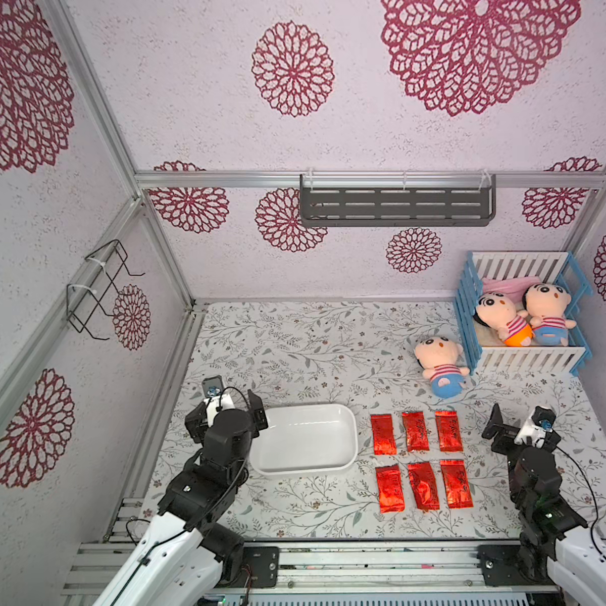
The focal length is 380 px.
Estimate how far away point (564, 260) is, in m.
1.09
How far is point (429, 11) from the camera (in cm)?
71.4
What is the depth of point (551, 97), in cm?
83.3
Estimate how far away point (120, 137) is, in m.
0.87
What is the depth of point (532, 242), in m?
1.13
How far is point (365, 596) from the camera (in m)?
0.73
